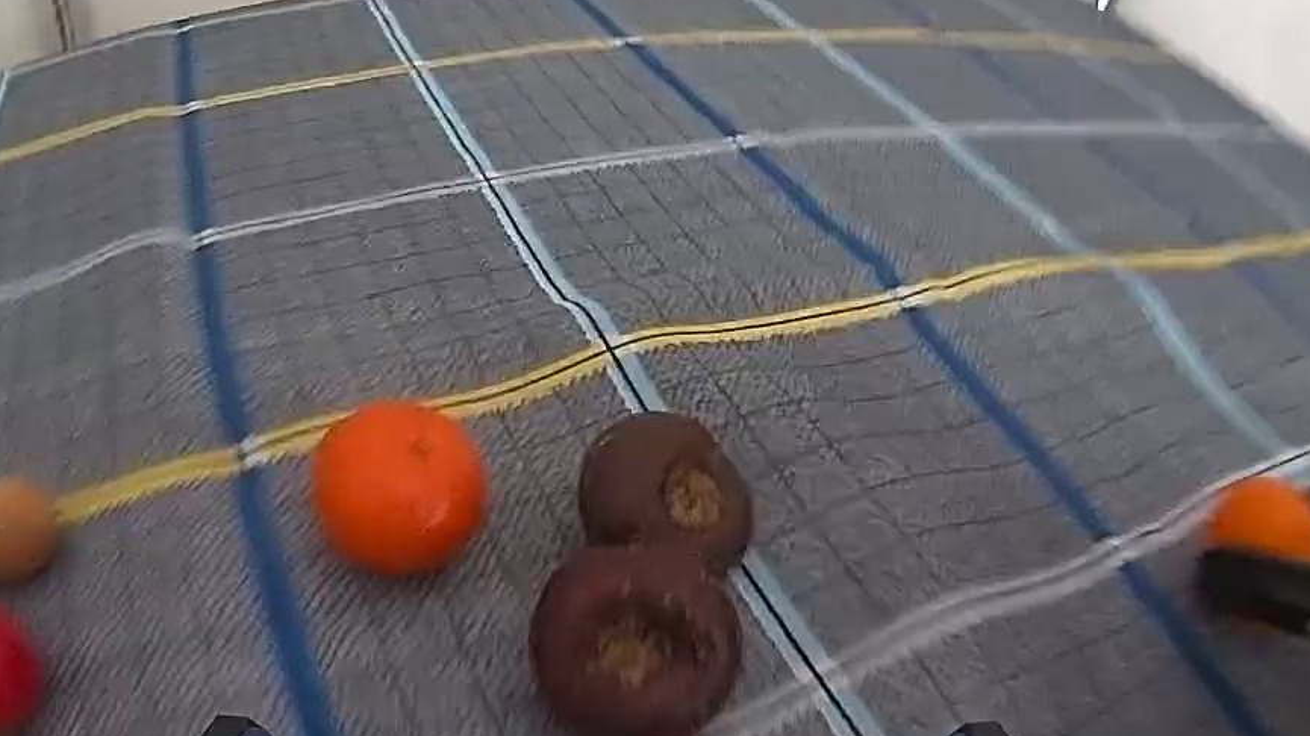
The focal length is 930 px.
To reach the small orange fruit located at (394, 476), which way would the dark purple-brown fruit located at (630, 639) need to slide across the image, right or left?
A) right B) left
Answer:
B
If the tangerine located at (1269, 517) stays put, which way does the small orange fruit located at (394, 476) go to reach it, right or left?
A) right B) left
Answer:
A
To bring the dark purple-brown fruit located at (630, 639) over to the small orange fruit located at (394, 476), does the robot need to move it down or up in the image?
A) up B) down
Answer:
A
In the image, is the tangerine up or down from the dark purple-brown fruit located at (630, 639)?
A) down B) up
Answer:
B
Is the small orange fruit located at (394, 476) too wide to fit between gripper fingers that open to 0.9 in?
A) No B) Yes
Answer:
B
